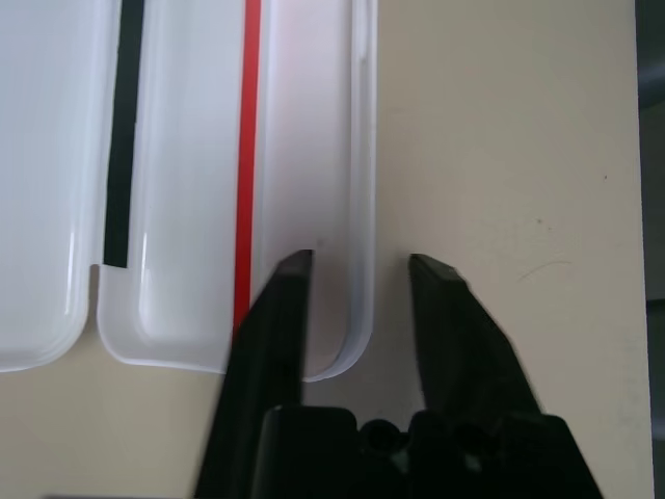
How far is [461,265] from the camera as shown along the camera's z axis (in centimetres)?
12.9

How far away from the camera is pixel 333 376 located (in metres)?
0.131

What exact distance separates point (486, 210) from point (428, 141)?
2.9 centimetres

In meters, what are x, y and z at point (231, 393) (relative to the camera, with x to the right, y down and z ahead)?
(-0.018, 0.025, 0.072)

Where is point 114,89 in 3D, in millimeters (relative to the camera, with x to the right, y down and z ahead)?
(-75, -56, 140)

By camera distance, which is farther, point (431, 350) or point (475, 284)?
point (475, 284)

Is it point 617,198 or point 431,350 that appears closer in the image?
point 431,350

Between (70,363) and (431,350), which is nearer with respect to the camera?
(431,350)

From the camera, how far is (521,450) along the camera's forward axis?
6.0 cm

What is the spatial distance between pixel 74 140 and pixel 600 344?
0.175 meters

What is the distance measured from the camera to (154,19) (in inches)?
5.80

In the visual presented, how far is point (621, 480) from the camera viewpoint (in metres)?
0.116

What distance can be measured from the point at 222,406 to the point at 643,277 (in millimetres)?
124

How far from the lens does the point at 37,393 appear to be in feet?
0.468

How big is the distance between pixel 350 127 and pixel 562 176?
0.069m

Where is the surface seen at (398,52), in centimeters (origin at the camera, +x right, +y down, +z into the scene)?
(2.3, -6.8, 13.8)

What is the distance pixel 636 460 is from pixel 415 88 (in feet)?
0.426

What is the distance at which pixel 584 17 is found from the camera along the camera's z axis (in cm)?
13.1

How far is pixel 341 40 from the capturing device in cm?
13.9

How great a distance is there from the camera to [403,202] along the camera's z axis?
0.133m

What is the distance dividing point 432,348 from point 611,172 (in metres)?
0.082
